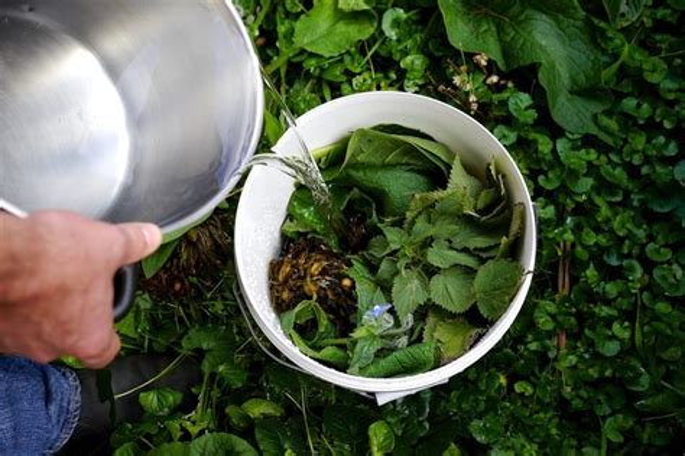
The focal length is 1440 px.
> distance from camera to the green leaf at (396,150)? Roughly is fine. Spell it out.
One hundred forty-five centimetres
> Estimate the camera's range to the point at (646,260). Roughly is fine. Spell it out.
One hundred fifty centimetres
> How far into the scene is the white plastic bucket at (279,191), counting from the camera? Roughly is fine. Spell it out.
One hundred forty-six centimetres
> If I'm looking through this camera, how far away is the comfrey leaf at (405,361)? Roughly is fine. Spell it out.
One hundred thirty-nine centimetres
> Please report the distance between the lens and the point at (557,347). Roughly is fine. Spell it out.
One hundred fifty centimetres
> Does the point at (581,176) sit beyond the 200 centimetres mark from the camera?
No
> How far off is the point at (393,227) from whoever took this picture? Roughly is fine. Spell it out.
One hundred forty-four centimetres
